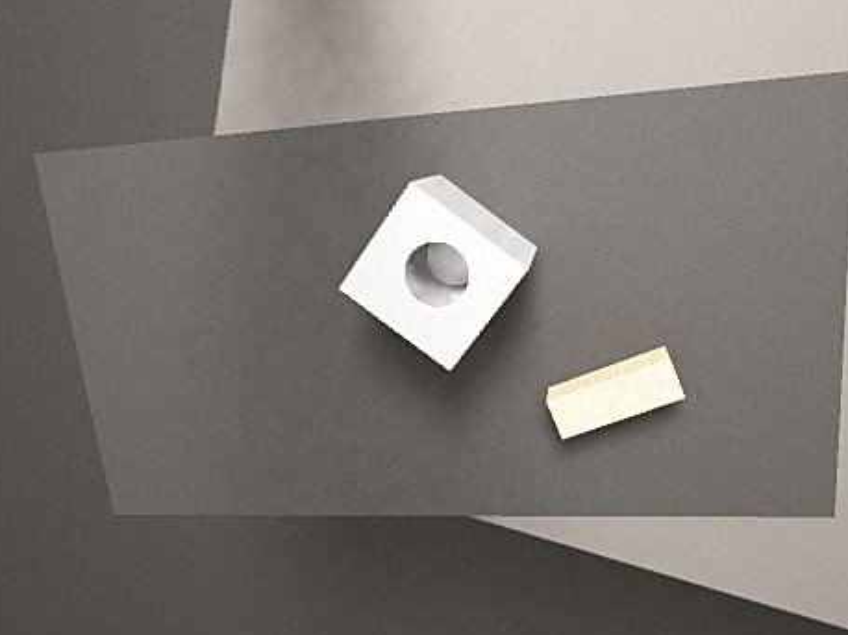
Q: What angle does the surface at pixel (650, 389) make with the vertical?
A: about 90 degrees
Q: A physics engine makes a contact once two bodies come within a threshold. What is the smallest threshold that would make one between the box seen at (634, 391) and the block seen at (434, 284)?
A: about 2 inches
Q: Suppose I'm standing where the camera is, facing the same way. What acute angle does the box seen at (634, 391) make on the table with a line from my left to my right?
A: about 25 degrees
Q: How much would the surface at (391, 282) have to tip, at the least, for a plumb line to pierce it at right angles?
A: about 0 degrees
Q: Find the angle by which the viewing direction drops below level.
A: about 72 degrees
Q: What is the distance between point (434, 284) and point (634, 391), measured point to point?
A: about 5 inches
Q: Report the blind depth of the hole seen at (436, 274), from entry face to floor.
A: about 2 inches
